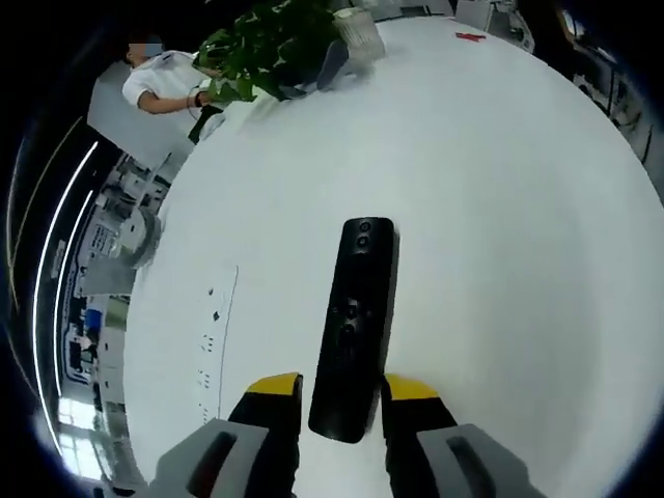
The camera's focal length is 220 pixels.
**Roughly how far is the surface at x=459, y=112 from the surface at x=375, y=412 in the actual scene in mm?**
They're about 293 mm apart.

**How far does the surface at x=375, y=412 lie from the point of view of this shot in mm?**
Depth: 120 mm.

**Estimate, in the real 3D scene, the distance from the surface at x=335, y=223 to the surface at x=302, y=361. Give it in mm.**
116 mm

